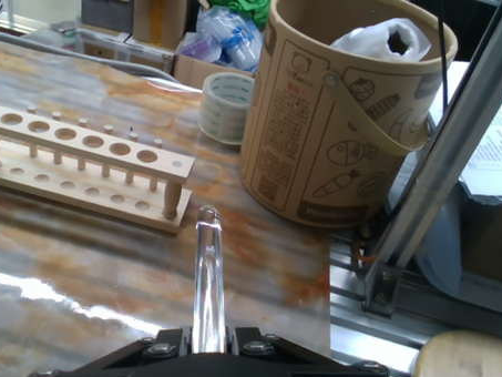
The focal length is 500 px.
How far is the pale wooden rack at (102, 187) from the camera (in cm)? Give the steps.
Real size ≈ 9.4 cm
Edge pixels: (64, 202), (86, 121)
Size in pixels = √((86 − 64)² + (202 − 121)²) = 84 px
Depth = focal length × real size ÷ size in pixels = 500 × 9.4 ÷ 84 = 56.0 cm
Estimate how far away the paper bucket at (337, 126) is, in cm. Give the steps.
Real size ≈ 19.4 cm
Edge pixels: (254, 91), (426, 127)
Size in pixels = √((426 − 254)² + (127 − 91)²) = 176 px
Depth = focal length × real size ÷ size in pixels = 500 × 19.4 ÷ 176 = 55.1 cm
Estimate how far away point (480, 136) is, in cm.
42.2
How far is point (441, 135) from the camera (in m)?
0.438
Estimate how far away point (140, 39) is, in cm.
204.6
